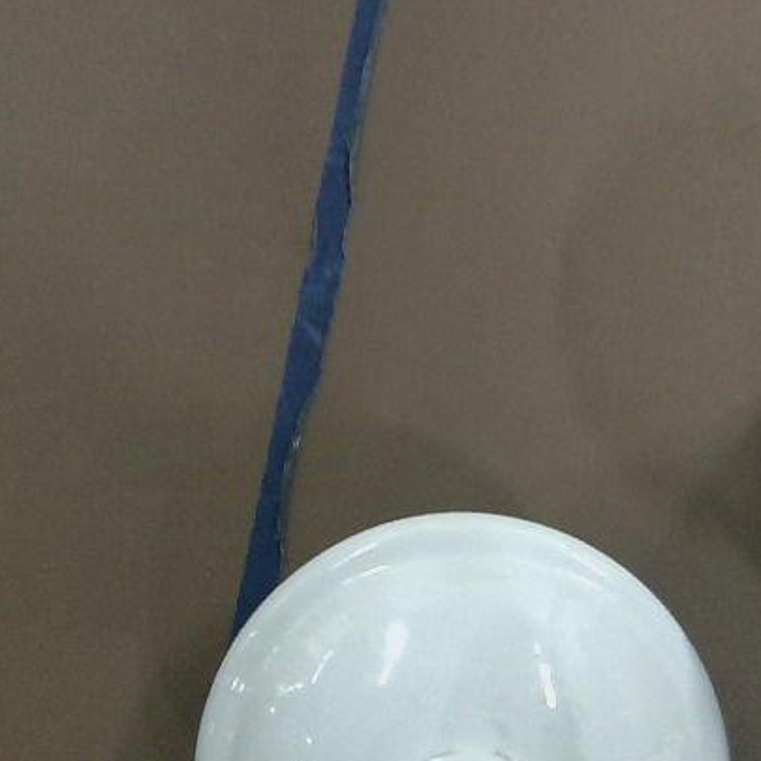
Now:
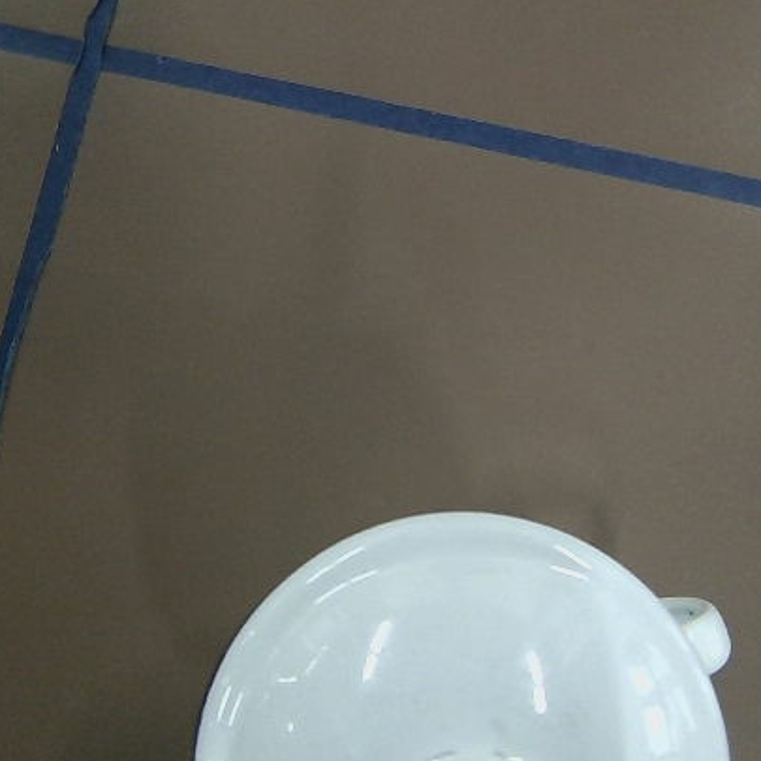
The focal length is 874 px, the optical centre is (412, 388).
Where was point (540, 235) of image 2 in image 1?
out of view
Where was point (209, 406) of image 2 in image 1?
[650, 148]
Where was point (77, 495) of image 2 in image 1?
[476, 273]
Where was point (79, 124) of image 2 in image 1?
out of view
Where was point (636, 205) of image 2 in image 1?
out of view
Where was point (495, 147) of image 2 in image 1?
out of view
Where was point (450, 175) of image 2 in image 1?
out of view
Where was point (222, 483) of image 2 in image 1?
[676, 253]
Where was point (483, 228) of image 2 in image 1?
out of view
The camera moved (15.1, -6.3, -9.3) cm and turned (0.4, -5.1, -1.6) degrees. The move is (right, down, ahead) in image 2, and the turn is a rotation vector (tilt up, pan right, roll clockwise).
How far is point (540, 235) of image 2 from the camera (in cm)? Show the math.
In image 1: out of view, so can't triangulate
Depth by eye ≈ 30.9 cm
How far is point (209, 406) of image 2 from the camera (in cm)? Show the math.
In image 1: (650, 148)
Lens distortion: small
Without the rotation = (650, 148) rotated by (-0.4, 5.1, 1.6) degrees = (742, 156)
Parallax in x = 742 - 209 = 533 px
Pixels from centre = 742 - 412 = 330 px
Depth = (focal length * move right - pixels from centre * move ahead) / parallax = (874 * 15.1 - 330 * (-9.3)) / 533 = (13197.4 - (-3069)) / 533 = 16266.4 / 533 = 30.5 cm
